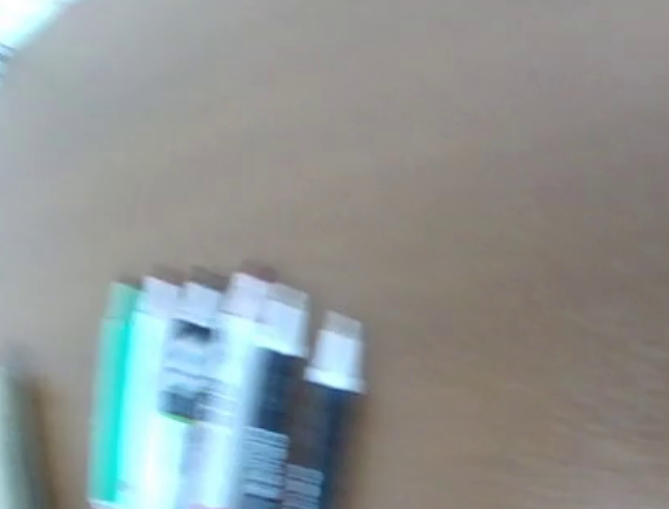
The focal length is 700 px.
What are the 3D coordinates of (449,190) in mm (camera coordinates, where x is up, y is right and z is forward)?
(25, 43, 262)

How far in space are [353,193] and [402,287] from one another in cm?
5.0

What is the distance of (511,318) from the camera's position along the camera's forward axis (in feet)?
0.763

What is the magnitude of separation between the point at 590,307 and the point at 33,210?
0.427 meters

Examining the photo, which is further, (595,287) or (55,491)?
(55,491)

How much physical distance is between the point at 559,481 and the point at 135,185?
298 mm

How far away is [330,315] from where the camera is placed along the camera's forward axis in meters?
0.282

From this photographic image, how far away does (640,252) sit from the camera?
210 millimetres

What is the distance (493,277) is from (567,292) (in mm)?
29

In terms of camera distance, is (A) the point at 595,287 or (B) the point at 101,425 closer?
(A) the point at 595,287

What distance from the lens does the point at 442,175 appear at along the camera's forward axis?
26.6 cm

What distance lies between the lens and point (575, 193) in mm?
229

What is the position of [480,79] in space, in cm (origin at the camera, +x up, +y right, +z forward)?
(7.1, 5.6, 26.7)

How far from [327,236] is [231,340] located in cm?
5.9

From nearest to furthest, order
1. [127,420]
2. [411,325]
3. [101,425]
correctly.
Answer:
[411,325], [127,420], [101,425]

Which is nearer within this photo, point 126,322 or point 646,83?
point 646,83

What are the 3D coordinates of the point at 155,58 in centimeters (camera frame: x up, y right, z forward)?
(13.1, -12.0, 43.2)

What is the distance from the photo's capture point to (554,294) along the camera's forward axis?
22.5 centimetres

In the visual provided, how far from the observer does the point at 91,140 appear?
459 millimetres

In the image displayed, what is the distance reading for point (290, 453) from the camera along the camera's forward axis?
272 mm

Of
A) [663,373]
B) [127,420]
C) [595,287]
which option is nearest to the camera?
[663,373]

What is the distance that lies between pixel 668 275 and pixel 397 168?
118mm

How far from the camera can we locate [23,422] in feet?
1.342
